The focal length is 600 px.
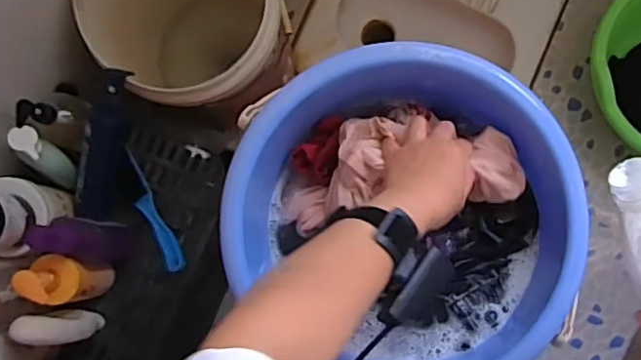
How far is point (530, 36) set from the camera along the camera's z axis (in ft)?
4.112

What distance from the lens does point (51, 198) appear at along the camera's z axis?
979mm

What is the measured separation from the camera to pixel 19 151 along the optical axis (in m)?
0.915

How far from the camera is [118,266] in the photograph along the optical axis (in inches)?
42.02

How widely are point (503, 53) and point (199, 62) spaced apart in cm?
65.3

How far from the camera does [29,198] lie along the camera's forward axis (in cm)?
94.3

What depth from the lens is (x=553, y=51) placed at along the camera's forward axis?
4.052 ft

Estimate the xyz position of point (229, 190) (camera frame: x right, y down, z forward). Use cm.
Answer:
(-7.6, 1.1, 54.6)

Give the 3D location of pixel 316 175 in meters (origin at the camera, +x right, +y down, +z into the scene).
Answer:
(0.000, -0.003, 0.605)

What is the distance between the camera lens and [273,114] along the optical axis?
546 mm

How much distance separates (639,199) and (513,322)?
26.4cm

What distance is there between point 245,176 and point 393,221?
0.544 ft

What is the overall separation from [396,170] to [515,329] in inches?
8.31

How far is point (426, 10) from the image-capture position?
1.351 meters

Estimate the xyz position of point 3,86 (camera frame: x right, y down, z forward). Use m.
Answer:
(-0.468, -0.137, 1.001)

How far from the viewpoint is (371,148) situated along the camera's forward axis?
0.559 m

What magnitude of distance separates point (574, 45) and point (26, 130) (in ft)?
3.346

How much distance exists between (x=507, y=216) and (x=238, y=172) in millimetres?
264
